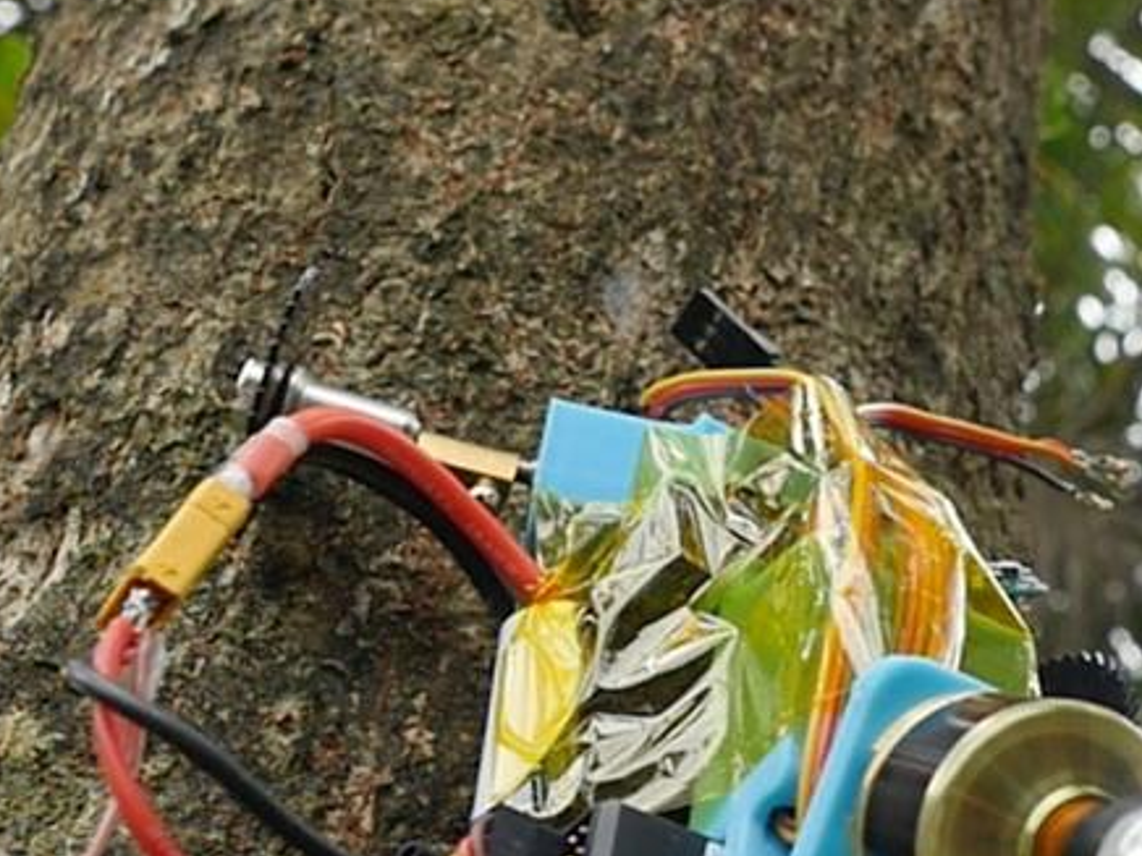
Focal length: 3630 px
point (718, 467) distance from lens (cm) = 66.4
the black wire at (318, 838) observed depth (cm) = 55.2
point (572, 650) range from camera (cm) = 64.7
